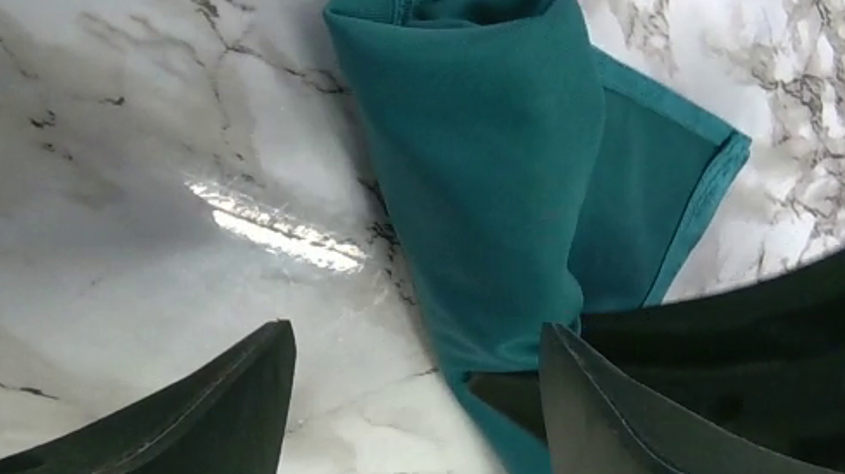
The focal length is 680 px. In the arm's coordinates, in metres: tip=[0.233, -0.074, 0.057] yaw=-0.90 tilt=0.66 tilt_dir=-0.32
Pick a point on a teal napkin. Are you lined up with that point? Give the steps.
Teal napkin: at (552, 183)
Where the gripper would land if it went straight down: (328, 250)
Gap right in the picture ≈ 0.037 m
Gap up in the picture ≈ 0.028 m
Picture right, in the arm's axes = (cos(yaw), sin(yaw)) = (cos(-0.90), sin(-0.90)) = (0.622, -0.783)
Picture up, in the arm's axes = (-sin(yaw), cos(yaw)) = (0.783, 0.622)
Move = gap right × picture right + gap up × picture up = 0.037 × (0.622, -0.783) + 0.028 × (0.783, 0.622) = (0.045, -0.012) m
Target = tip + move = (0.233, -0.074) + (0.045, -0.012) = (0.278, -0.086) m
Distance to move = √(0.045² + (-0.012)²) = 0.047 m
Lined up (within 0.02 m)? 0.047 ≥ 0.02, so no
